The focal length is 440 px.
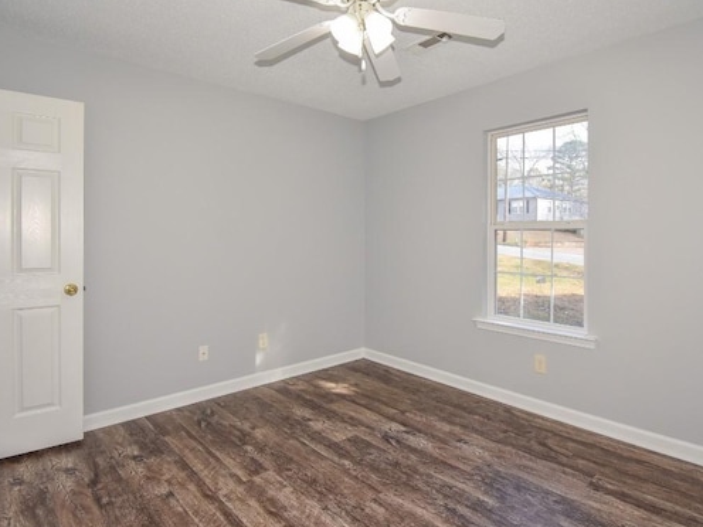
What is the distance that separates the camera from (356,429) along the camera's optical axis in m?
2.93

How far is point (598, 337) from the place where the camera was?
2.83 meters

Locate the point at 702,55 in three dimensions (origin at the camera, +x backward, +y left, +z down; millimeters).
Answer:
(-2342, -1960, -1160)

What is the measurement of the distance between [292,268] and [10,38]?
8.03 feet

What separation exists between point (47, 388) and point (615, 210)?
3.65 m

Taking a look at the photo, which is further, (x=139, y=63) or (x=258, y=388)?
(x=258, y=388)

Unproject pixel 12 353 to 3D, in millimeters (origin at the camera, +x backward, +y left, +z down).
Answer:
(-2589, 1928, 509)

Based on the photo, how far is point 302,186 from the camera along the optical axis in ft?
13.3

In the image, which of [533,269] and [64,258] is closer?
[64,258]

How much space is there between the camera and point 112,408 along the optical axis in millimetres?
3082

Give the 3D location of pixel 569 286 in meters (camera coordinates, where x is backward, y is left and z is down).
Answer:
(-3.06, -1.55, 0.16)

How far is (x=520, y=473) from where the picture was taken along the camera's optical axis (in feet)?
7.75

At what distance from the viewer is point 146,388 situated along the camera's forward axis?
324 centimetres

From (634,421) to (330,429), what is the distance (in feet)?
6.26

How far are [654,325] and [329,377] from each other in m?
2.54

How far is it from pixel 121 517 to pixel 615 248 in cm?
308

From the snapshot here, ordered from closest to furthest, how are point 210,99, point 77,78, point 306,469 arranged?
point 306,469
point 77,78
point 210,99

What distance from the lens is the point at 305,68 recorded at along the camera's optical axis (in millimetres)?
3126

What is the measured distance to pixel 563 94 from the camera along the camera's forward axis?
2927mm

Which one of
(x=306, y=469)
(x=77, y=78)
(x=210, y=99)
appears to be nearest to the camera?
(x=306, y=469)

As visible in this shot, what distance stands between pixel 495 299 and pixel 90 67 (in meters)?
3.35

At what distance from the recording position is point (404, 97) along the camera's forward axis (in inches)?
146

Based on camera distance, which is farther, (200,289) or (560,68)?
(200,289)
